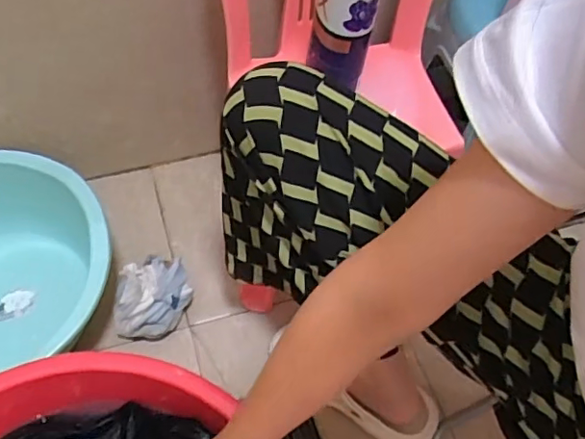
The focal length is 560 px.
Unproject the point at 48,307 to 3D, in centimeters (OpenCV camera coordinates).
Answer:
(-38.2, 13.8, 85.9)

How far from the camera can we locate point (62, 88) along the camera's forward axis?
2.669ft

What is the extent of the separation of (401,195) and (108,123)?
0.576m

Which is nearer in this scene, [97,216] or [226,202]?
[226,202]

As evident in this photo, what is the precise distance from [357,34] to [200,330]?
1.621 feet

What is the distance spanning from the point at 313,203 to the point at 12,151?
517mm

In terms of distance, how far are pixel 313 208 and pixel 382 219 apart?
6.3 centimetres

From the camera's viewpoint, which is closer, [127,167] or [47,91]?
[47,91]

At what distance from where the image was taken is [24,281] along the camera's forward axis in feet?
2.819

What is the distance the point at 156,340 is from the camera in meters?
0.838

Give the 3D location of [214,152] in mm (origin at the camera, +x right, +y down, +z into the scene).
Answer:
(-145, -123, 1029)

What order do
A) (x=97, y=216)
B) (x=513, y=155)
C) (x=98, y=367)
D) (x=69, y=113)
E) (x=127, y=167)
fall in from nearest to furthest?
(x=513, y=155), (x=98, y=367), (x=97, y=216), (x=69, y=113), (x=127, y=167)

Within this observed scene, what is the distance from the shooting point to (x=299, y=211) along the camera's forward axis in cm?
52.6

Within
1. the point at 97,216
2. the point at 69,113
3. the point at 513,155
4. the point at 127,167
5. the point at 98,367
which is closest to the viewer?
the point at 513,155

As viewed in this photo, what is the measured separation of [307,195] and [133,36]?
44.7 cm

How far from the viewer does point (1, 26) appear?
2.340ft

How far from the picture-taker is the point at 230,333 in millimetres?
868

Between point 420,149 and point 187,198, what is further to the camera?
point 187,198

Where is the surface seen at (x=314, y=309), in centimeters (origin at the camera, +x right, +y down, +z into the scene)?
(1.6, 6.6, 41.7)

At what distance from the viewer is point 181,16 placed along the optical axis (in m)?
0.803

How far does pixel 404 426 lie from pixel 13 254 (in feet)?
2.089

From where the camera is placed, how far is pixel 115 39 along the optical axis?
2.605 ft

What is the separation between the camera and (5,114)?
82.2cm
